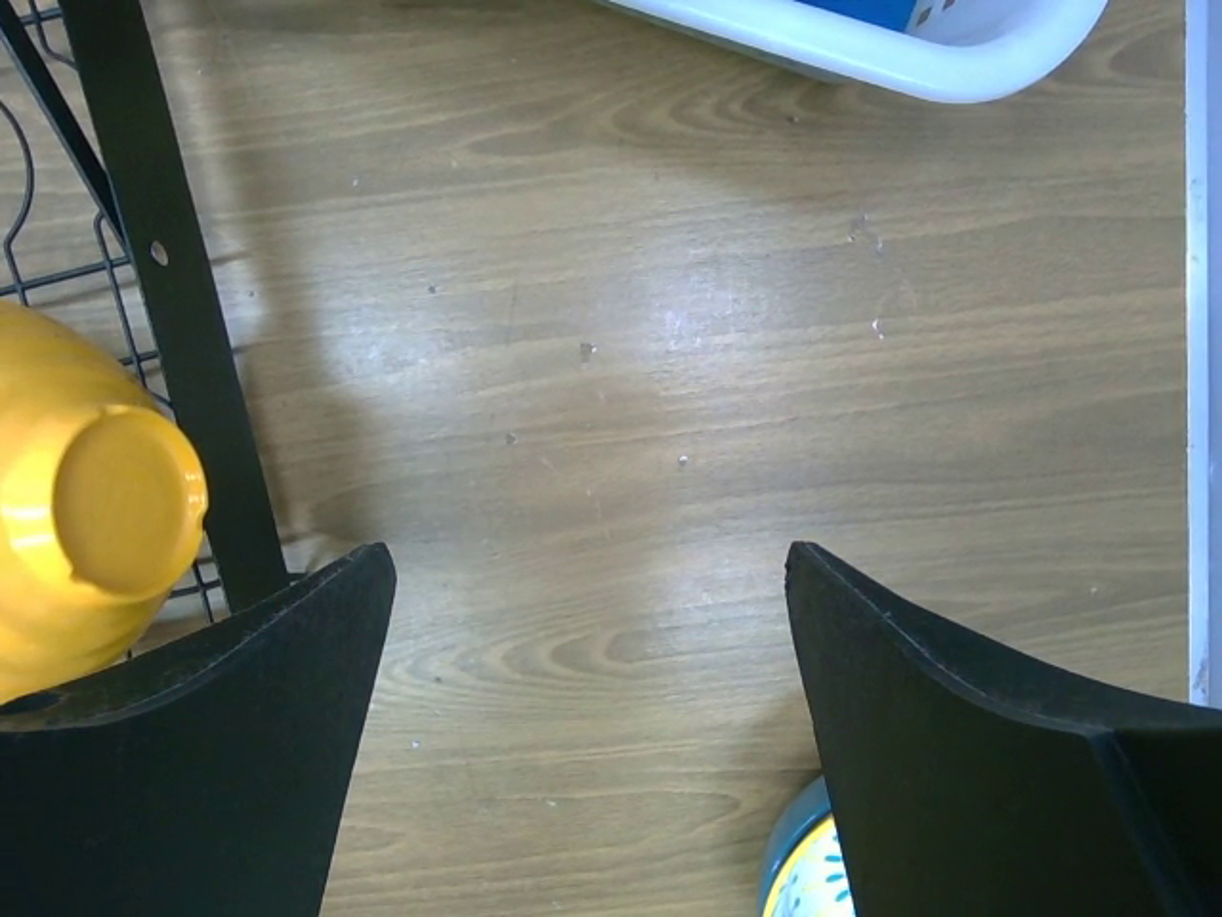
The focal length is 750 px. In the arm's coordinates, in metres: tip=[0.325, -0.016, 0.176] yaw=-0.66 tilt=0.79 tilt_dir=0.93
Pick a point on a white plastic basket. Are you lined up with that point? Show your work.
White plastic basket: at (965, 48)
Where the gripper would land if it went straight down: (608, 480)
Error right in the image ≈ 0.097 m
Error up in the image ≈ 0.121 m
Image right, in the arm's axes = (cos(yaw), sin(yaw)) = (cos(-0.66), sin(-0.66)) = (0.790, -0.613)
Image up, in the arm's axes = (-sin(yaw), cos(yaw)) = (0.613, 0.790)
Move = error right · image right + error up · image up = 0.097 · (0.790, -0.613) + 0.121 · (0.613, 0.790) = (0.151, 0.036) m
Goal = tip + move = (0.325, -0.016) + (0.151, 0.036) = (0.476, 0.020) m
Length of the move = √(0.151² + 0.036²) = 0.155 m
Lined up (within 0.02 m)? 0.155 ≥ 0.02, so no
